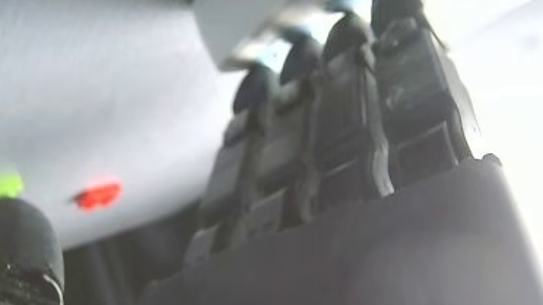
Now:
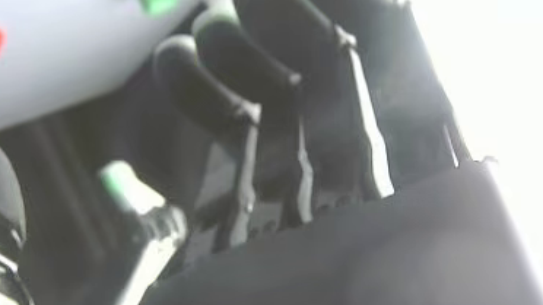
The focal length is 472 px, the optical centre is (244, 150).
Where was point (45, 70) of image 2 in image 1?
[130, 207]
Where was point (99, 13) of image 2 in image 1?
[198, 165]
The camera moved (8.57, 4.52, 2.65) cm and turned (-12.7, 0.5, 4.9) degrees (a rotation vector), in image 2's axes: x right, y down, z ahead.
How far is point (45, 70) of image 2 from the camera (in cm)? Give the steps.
Match in image 1: (130, 207)
Lens distortion: small
With the camera's turn undone = (130, 207) rotated by (12.7, -0.5, -4.9) degrees = (127, 112)
Shift in x = 127 - 45 = 82 px
Pixels from centre = 127 - 244 = -117 px
Depth = (focal length * move right - pixels from centre * move ahead) / shift = (472 * 8.57 - (-117) * 2.65) / 82 = (4045.04 - (-310.05)) / 82 = 4355.09 / 82 = 53.1 cm
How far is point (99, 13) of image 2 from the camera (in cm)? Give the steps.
Match in image 1: (198, 165)
Lens distortion: small
With the camera's turn undone = (198, 165) rotated by (12.7, -0.5, -4.9) degrees = (190, 64)
Shift in x = 190 - 99 = 91 px
Pixels from centre = 190 - 244 = -54 px
Depth = (focal length * move right - pixels from centre * move ahead) / shift = (472 * 8.57 - (-54) * 2.65) / 91 = (4045.04 - (-143.1)) / 91 = 4188.14 / 91 = 46.0 cm
